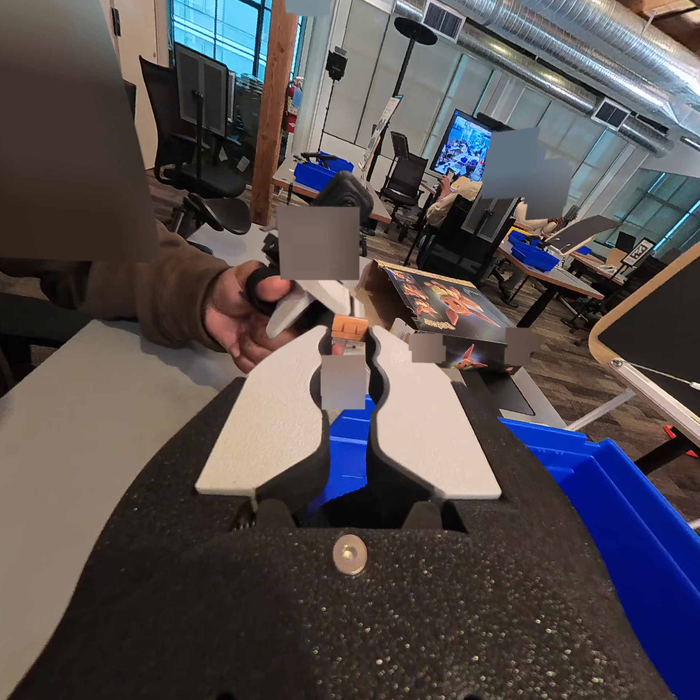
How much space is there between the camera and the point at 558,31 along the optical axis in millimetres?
3809

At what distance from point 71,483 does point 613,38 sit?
5.98 m

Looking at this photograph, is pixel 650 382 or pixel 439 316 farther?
pixel 439 316

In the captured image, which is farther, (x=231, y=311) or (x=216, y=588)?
(x=231, y=311)

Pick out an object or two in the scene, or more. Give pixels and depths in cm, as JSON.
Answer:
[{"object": "opened printed box", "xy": [455, 302], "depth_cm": 61.0}, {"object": "grey bench", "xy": [75, 397], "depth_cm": 29.1}, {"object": "brown sleeve", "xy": [162, 280], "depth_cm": 30.7}, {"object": "small orange block", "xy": [349, 327], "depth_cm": 13.8}, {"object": "blue bin", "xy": [591, 492], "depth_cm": 30.4}]

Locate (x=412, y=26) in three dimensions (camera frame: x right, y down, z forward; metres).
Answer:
(0.530, -2.749, 2.486)

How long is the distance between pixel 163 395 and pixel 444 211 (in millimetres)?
2483

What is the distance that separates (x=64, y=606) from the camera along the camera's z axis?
0.19 meters

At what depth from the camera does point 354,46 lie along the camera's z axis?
16.099 feet

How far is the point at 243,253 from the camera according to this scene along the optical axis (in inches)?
24.82

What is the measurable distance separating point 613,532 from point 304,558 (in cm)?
37.2

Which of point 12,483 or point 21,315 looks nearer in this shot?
point 12,483

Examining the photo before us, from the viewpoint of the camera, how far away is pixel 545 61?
4.64 m

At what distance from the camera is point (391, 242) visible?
4146mm

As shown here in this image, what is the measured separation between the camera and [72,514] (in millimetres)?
223

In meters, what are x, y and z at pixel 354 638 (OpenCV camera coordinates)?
(0.001, 0.040, 0.041)

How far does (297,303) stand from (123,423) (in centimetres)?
23.4

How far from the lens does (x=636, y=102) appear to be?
435.5cm
